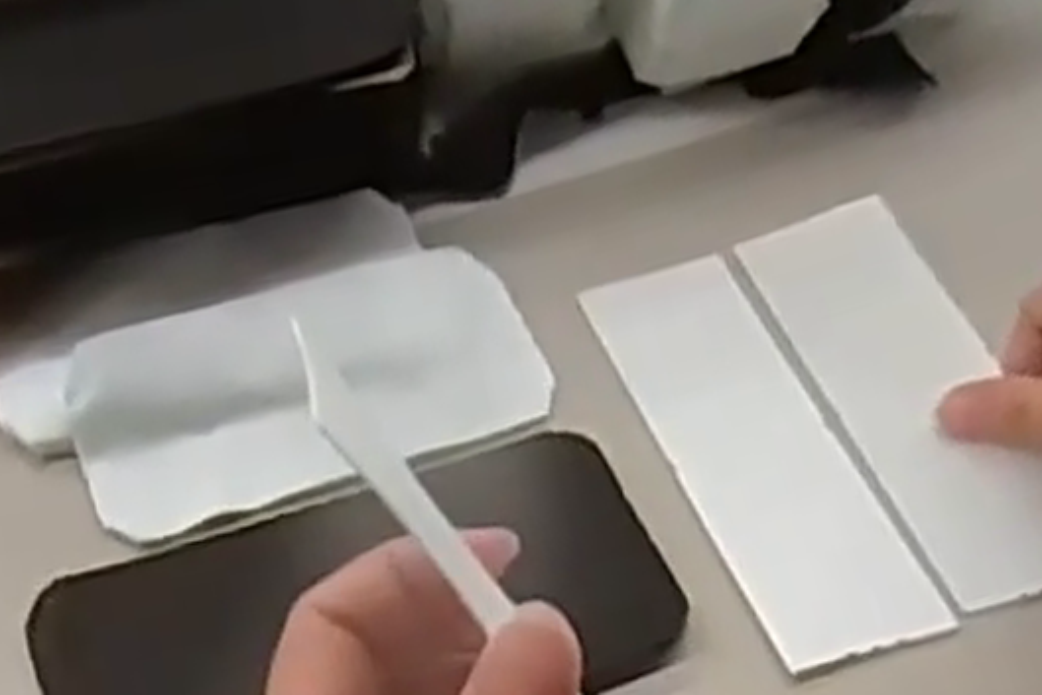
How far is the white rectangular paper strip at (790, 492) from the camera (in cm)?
47.8
